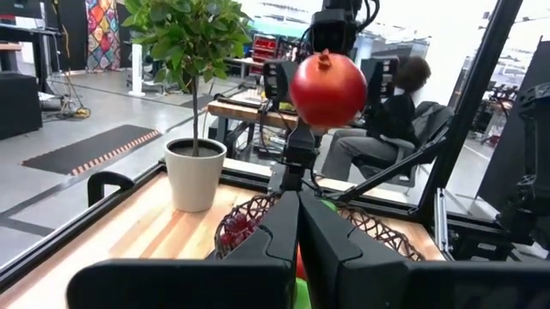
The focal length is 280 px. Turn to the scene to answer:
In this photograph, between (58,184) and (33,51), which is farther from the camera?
(33,51)

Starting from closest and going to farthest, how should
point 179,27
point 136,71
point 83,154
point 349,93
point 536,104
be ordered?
point 349,93 → point 179,27 → point 536,104 → point 83,154 → point 136,71

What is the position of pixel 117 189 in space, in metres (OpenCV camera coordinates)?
(-0.367, 0.075, 0.636)

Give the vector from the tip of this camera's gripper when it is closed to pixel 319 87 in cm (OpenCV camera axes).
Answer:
(3.3, -8.9, 17.3)

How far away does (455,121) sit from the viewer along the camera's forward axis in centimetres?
65.8

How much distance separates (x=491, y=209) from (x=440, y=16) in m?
3.055

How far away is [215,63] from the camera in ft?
1.673

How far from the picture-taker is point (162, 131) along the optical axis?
3635mm

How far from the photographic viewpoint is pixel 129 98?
4.941 m

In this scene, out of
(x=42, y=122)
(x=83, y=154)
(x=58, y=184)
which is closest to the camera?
(x=58, y=184)

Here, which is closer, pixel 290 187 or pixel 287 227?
pixel 287 227

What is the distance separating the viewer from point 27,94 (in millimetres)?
2813

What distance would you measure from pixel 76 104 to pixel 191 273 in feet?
16.092

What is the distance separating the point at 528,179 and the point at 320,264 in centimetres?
90.2

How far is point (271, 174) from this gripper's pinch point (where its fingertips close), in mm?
715

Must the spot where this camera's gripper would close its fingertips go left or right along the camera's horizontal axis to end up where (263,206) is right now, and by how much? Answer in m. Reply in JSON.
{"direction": "left", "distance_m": 0.035}

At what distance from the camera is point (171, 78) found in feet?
1.640

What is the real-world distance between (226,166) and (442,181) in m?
0.598

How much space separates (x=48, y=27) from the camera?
11.745 ft

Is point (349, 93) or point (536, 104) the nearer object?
point (349, 93)

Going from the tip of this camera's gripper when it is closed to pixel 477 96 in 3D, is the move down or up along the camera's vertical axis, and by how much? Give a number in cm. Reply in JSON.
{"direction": "up", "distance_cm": 15.8}

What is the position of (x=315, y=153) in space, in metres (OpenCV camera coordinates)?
(0.100, -0.009, 0.716)

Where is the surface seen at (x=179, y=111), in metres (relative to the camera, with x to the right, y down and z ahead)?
(-1.637, -0.767, 4.661)

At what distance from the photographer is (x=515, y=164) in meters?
2.676

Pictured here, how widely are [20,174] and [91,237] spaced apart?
2.381 metres

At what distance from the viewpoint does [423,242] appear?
666 millimetres

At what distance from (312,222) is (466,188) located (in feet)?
13.482
